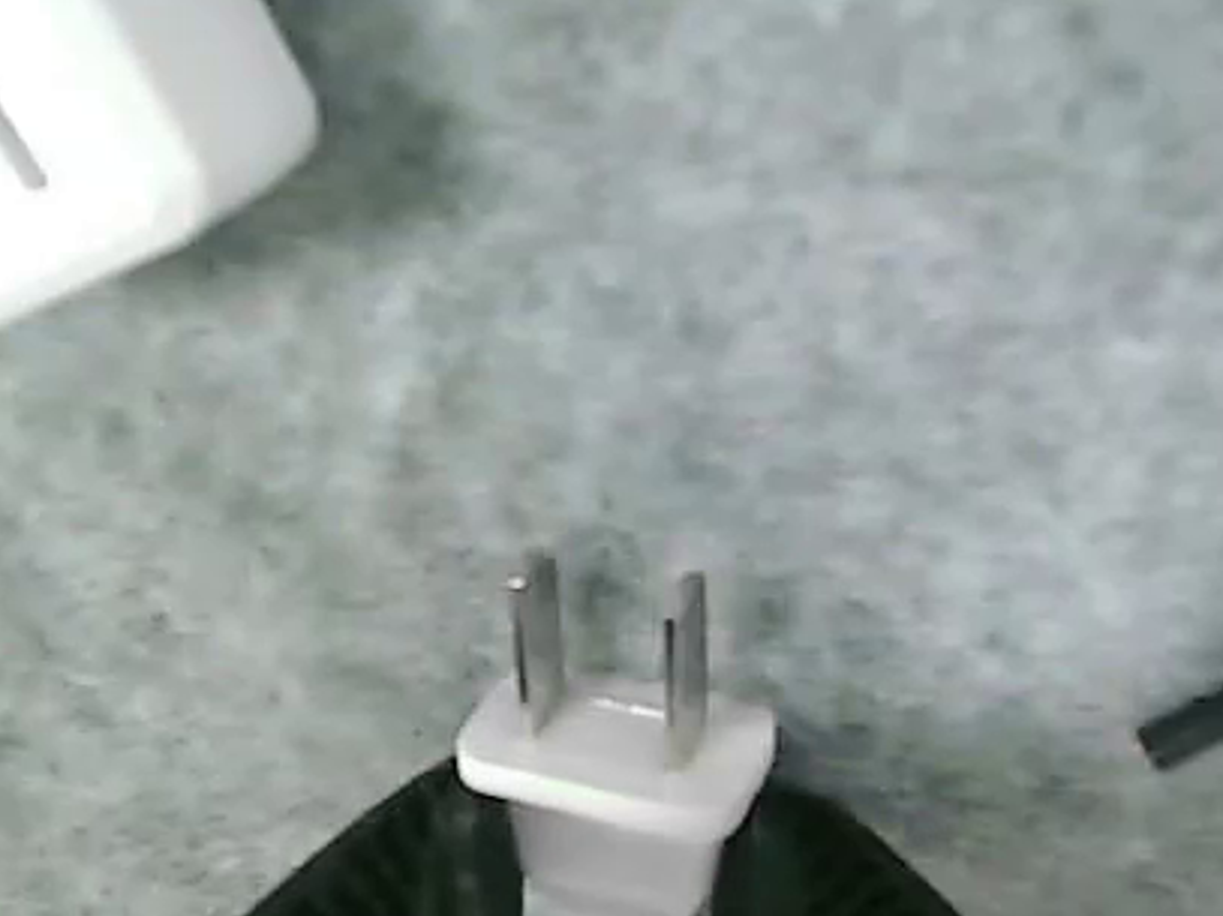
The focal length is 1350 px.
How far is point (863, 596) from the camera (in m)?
0.104
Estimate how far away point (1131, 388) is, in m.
0.092
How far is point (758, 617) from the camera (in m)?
0.106
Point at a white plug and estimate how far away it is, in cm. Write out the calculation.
Position in the image: (626, 779)
Endpoints: (458, 750), (726, 837)
Span in the image = sqrt((726 - 458)**2 + (837 - 750)**2) = 282 px
True span ~ 2.2 cm
Depth = focal length * true span / span in the image = 1350 * 2.2 / 282 = 10.5 cm
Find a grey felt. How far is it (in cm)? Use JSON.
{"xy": [1068, 268], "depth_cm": 8.8}
